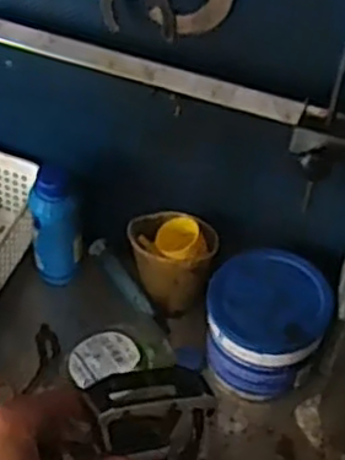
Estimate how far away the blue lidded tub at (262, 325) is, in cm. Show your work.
Edge pixels: (267, 249), (267, 402)
Actual span ≈ 13.7 cm
Span in the image = 402 - 249 = 153 px
Focal length ≈ 780 px
Distance = focal length · actual span / span in the image = 780 · 13.7 / 153 = 69.8 cm
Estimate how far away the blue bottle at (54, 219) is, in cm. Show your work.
Edge pixels: (51, 166), (58, 286)
Actual span ≈ 11.6 cm
Span in the image = √((58 - 51)² + (286 - 166)²) = 120 px
Distance = focal length · actual span / span in the image = 780 · 11.6 / 120 = 75.4 cm
